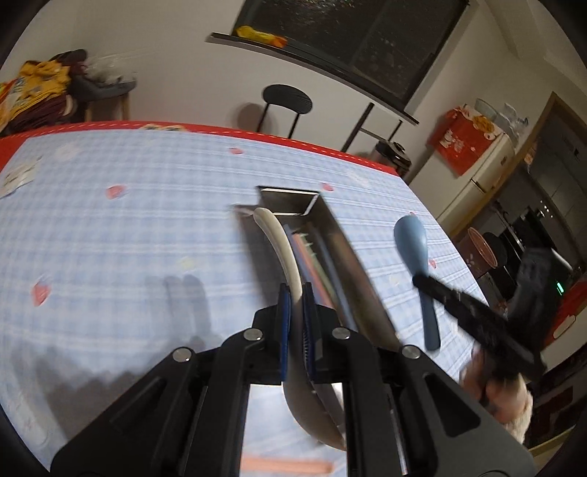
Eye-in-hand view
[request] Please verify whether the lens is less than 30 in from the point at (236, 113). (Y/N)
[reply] N
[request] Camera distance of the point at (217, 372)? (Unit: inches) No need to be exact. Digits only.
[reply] 2
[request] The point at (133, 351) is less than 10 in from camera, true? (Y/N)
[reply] Y
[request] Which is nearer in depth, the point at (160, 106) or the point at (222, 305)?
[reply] point at (222, 305)
